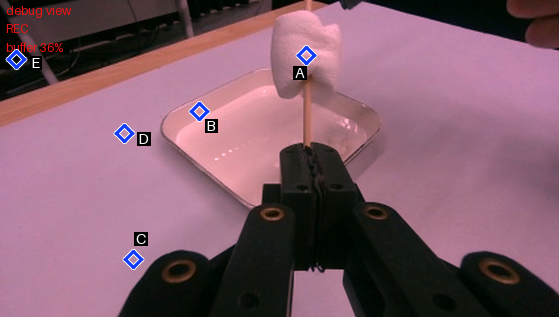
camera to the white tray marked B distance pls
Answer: About 274mm
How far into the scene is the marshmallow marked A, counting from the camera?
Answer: About 165mm
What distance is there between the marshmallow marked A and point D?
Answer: About 191mm
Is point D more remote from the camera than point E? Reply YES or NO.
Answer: NO
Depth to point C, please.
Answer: About 178mm
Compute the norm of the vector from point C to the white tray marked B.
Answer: About 146mm
